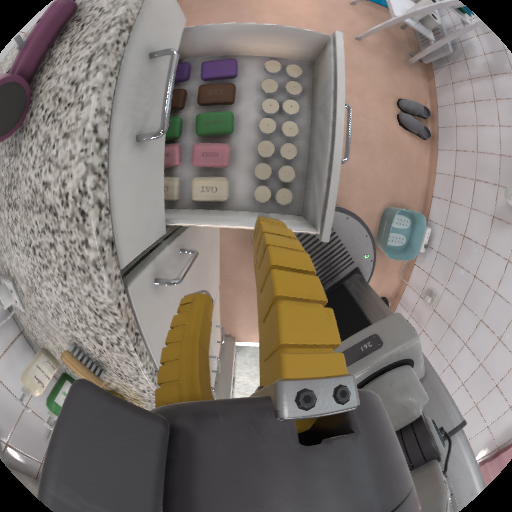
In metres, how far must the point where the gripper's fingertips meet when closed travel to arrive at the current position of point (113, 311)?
0.157

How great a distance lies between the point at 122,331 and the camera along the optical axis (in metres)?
0.179

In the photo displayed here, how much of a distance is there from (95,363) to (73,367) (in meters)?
0.043

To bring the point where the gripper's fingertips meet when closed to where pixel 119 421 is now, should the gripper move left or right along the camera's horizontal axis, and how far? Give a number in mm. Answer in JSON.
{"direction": "left", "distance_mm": 21}

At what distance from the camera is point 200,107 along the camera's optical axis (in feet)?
1.081

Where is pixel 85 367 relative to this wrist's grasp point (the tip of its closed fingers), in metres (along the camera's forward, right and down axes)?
(0.052, -0.265, 0.153)

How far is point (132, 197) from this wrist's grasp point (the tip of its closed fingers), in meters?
0.177

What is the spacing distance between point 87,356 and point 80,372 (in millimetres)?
33

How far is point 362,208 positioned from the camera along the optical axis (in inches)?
37.51

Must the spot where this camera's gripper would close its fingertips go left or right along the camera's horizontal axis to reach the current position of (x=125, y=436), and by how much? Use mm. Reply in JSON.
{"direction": "left", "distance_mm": 19}

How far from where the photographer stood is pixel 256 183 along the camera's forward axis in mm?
404

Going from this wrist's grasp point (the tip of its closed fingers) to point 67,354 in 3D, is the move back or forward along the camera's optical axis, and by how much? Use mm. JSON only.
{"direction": "forward", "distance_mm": 35}

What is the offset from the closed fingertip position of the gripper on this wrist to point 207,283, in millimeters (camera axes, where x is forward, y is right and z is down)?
(531, -166, 73)

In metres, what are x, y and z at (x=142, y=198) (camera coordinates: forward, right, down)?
(0.216, -0.145, -0.074)

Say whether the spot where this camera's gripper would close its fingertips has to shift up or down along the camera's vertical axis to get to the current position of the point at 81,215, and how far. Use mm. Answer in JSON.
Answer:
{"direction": "up", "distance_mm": 59}

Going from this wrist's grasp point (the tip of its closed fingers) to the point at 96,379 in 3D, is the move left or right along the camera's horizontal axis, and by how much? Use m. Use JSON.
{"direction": "left", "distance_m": 0.250}

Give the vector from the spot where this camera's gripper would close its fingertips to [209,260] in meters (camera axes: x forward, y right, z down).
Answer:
(0.547, -0.162, -0.007)

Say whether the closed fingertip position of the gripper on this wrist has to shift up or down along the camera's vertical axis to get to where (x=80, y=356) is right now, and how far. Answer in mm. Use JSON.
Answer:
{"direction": "down", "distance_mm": 138}

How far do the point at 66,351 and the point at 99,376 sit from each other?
6.8 centimetres

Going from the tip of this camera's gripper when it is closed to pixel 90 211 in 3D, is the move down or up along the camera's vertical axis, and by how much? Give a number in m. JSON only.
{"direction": "up", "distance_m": 0.061}
